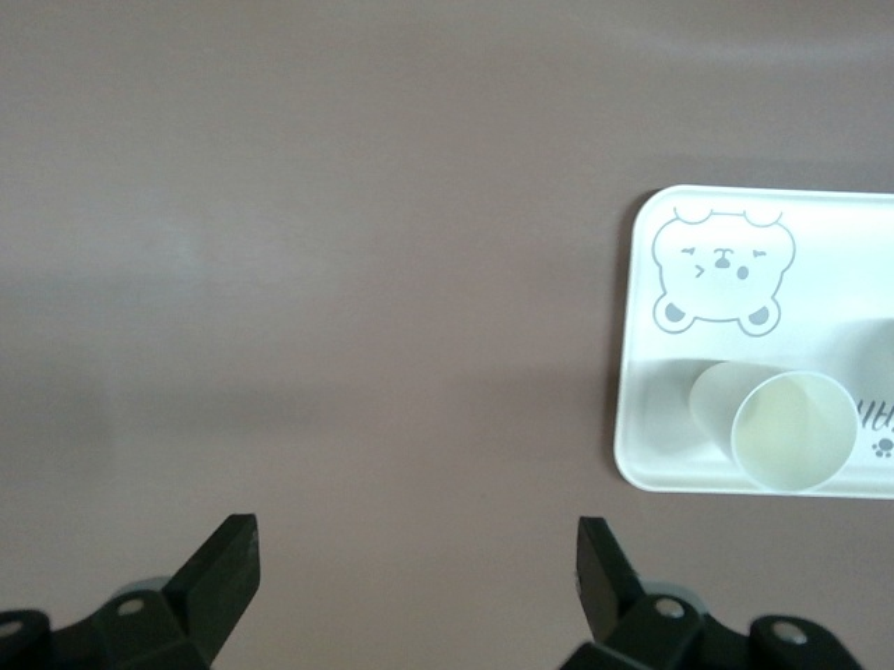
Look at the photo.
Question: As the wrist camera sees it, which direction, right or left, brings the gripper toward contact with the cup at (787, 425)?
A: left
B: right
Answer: B

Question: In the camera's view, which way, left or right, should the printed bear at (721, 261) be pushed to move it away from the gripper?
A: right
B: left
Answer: A

